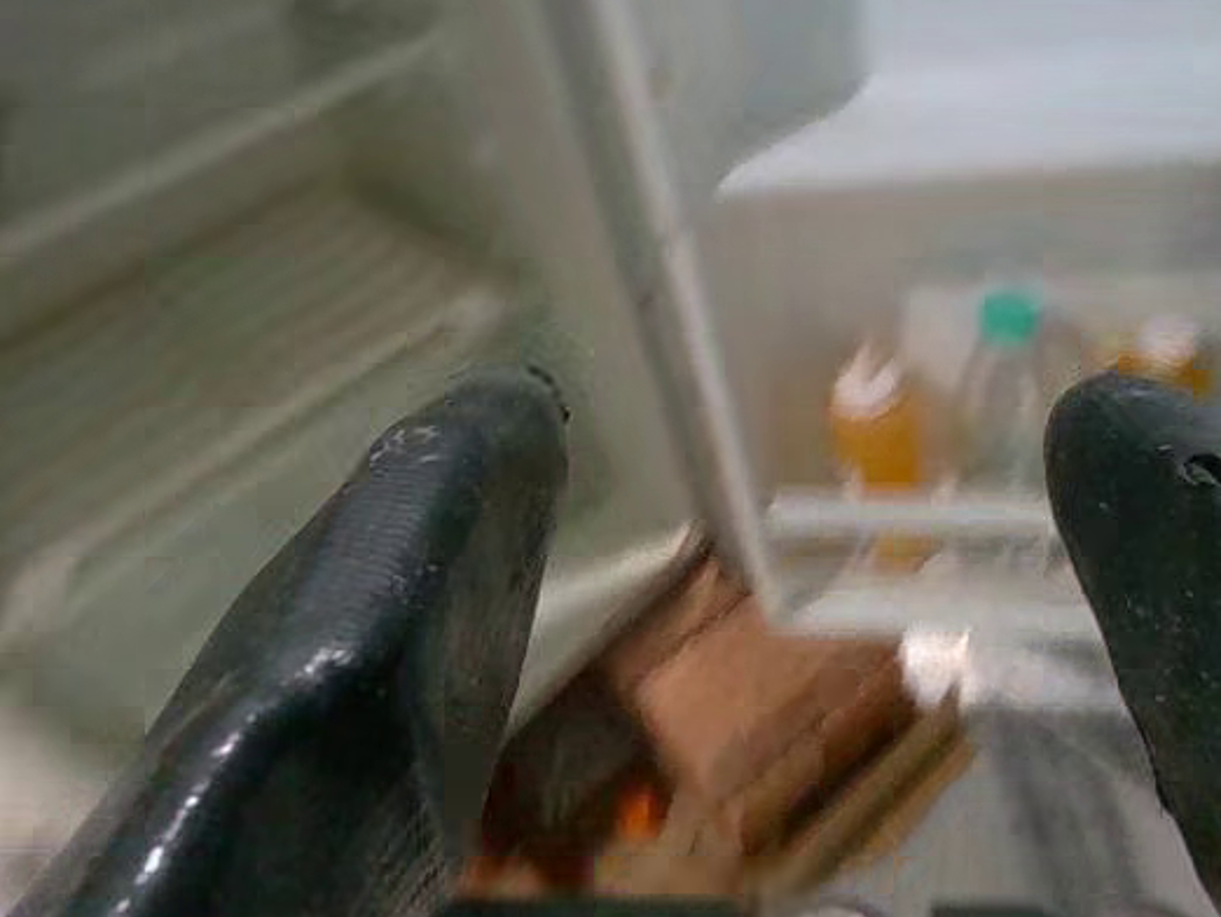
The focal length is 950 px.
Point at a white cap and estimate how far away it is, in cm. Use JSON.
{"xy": [871, 382], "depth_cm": 54.7}
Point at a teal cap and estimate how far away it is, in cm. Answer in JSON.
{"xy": [1011, 312], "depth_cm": 50.0}
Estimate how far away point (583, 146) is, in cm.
47.8
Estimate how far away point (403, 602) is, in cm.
6.2
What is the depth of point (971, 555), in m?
0.58
